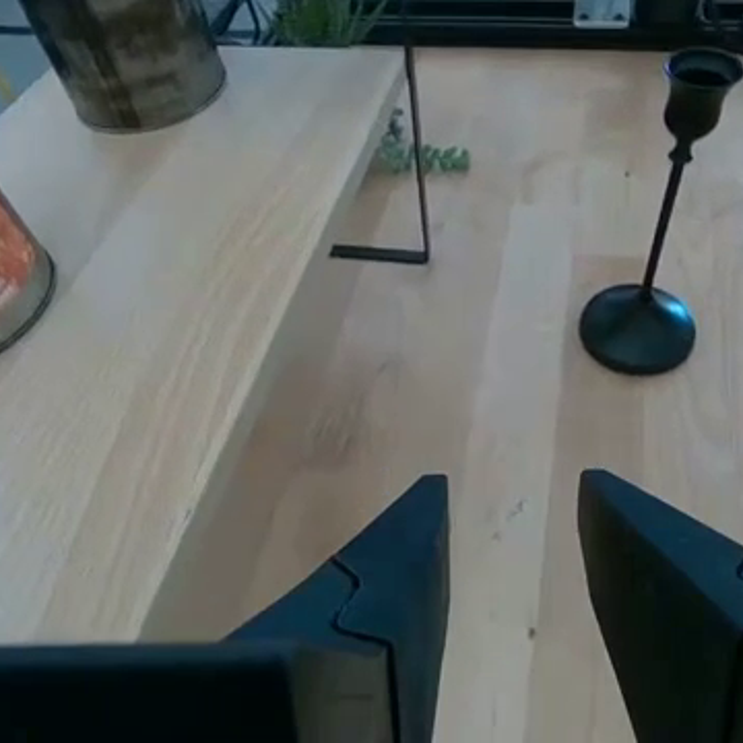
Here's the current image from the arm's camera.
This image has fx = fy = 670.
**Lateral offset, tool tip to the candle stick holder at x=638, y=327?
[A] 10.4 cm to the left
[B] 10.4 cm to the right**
[B] 10.4 cm to the right

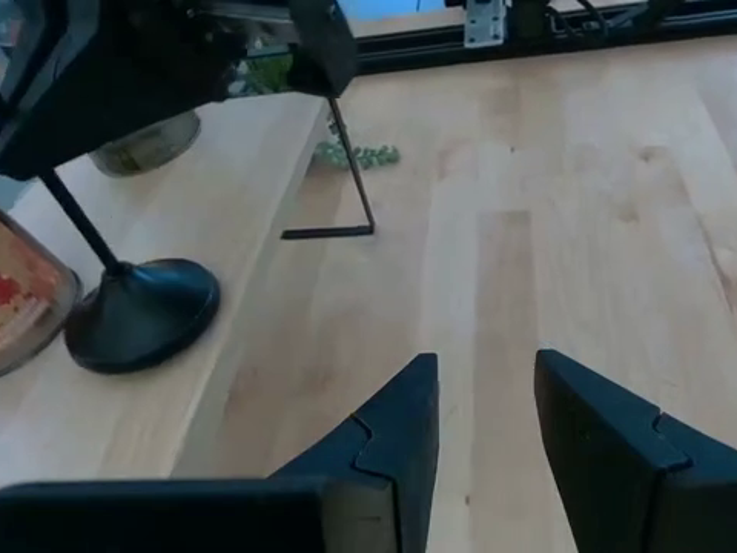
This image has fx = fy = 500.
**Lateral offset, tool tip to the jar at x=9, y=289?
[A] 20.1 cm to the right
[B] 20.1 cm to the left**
[B] 20.1 cm to the left

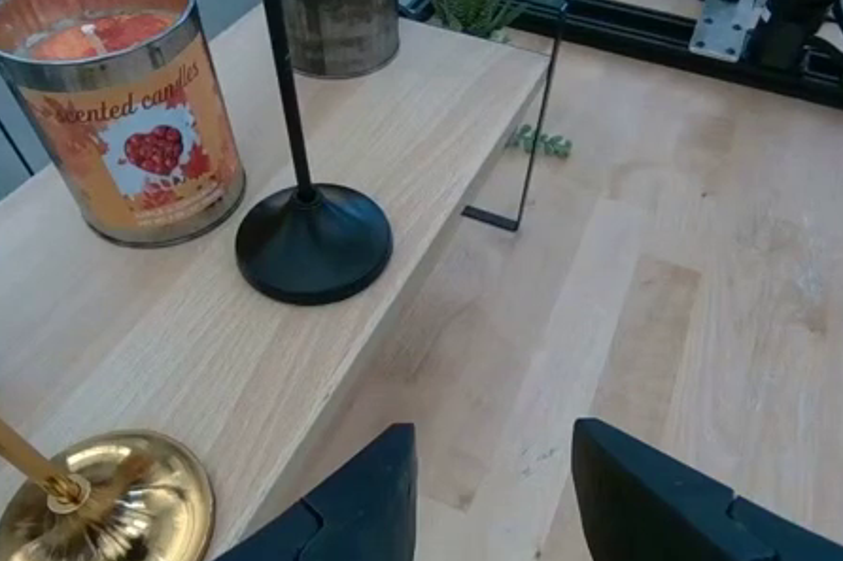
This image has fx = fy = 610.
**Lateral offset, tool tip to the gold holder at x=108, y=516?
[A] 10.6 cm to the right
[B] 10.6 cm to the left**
[B] 10.6 cm to the left

